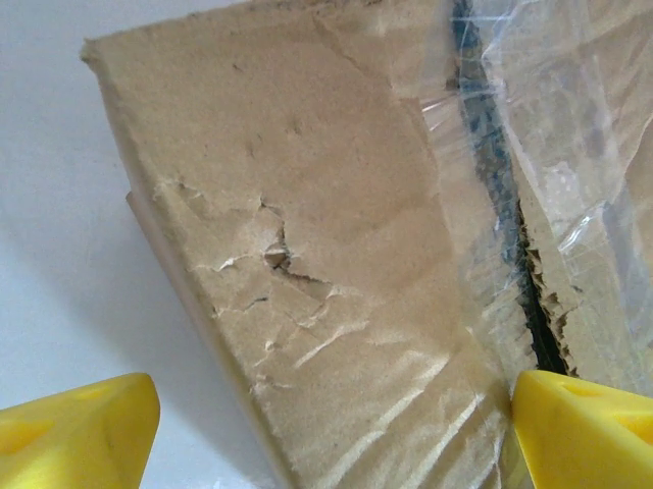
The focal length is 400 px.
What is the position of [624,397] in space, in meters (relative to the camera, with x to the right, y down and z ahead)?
(0.056, 0.029, 0.075)

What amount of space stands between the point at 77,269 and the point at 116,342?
39 millimetres

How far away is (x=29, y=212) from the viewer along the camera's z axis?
0.586 ft

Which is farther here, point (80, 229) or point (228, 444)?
point (228, 444)

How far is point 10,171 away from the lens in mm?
176

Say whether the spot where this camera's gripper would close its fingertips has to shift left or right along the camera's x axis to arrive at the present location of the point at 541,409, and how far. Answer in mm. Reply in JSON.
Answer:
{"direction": "right", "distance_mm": 43}

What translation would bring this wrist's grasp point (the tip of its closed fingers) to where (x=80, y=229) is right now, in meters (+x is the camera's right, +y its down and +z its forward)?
(-0.117, -0.042, 0.093)

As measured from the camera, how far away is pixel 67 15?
188mm

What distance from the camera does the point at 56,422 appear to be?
0.228 ft

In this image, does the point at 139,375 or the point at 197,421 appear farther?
the point at 197,421

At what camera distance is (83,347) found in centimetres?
18.5

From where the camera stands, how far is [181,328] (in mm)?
204

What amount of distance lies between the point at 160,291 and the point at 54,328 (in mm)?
47

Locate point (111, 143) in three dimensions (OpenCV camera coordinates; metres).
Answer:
(-0.105, -0.049, 0.194)

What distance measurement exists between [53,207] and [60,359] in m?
0.070

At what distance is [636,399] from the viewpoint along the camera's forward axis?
0.243 ft

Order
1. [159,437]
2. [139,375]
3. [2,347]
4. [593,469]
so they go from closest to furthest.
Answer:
[593,469] → [139,375] → [2,347] → [159,437]

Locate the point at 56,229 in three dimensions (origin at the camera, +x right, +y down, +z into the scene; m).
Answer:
(-0.124, -0.007, 0.183)

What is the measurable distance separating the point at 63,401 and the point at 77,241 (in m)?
0.132

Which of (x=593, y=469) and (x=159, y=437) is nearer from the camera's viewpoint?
(x=593, y=469)

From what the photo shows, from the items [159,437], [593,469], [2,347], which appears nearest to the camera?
[593,469]

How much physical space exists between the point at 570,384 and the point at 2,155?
0.225 m

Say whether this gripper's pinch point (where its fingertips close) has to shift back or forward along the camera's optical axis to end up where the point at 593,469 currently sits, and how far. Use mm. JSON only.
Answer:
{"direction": "back", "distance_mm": 27}

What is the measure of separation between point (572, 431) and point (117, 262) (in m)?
0.191

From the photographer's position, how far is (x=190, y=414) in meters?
0.204

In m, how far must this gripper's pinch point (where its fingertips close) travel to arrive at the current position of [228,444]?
0.149

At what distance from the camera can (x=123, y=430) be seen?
81 millimetres
